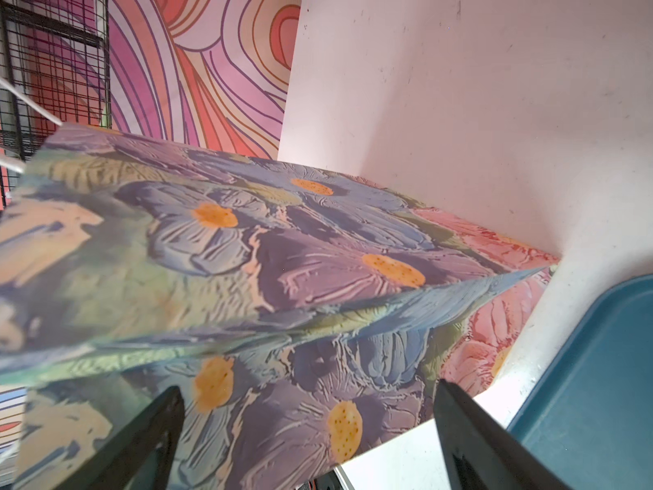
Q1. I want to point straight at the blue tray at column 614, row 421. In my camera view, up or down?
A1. For pointing at the blue tray, the required shift in the wrist image is down.

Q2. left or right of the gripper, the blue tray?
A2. To bring the tool in line with the blue tray, nudge it right.

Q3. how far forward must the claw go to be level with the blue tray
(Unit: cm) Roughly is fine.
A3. For the fingertips to be even with the blue tray, the arm must advance 4 cm.

